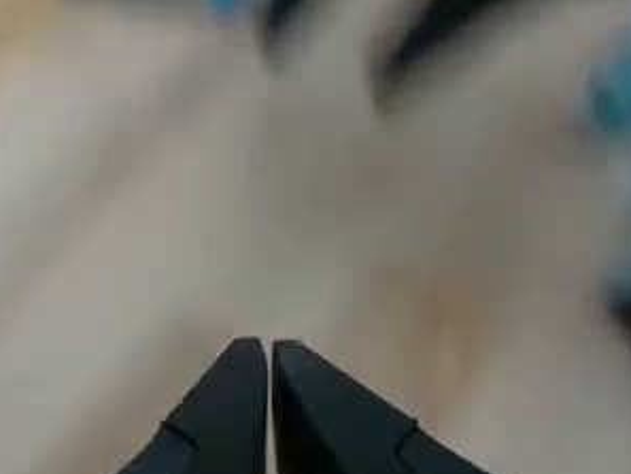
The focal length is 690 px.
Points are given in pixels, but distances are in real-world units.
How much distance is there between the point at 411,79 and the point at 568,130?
9.2 cm

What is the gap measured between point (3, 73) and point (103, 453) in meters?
0.18

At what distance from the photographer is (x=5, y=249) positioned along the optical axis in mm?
225

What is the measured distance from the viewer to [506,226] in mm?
228

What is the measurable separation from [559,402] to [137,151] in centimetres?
16.1

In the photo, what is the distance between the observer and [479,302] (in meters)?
0.21

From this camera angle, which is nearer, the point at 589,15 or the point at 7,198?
the point at 7,198

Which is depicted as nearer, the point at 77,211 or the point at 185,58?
the point at 77,211

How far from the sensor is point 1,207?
0.24 m

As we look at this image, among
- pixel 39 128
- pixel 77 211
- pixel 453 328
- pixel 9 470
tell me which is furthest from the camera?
pixel 39 128

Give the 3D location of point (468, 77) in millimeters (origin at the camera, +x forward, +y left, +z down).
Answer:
(268, -55, -59)

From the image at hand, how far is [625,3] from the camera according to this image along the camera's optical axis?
0.29 m

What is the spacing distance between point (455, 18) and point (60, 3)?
20.7 centimetres

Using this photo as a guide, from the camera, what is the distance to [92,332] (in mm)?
206

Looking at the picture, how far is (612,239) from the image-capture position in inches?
8.83

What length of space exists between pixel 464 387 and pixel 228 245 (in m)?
0.08

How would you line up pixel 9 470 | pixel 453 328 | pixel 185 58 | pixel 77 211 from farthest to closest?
pixel 185 58, pixel 77 211, pixel 453 328, pixel 9 470

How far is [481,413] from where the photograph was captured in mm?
192

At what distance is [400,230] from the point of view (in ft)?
0.75

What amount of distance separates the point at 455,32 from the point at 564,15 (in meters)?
0.13

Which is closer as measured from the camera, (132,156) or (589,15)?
(132,156)

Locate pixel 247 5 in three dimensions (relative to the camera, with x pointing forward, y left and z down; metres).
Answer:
(0.298, 0.030, -0.100)

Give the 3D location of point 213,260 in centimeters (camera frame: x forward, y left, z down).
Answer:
(22.2, 3.4, 0.8)
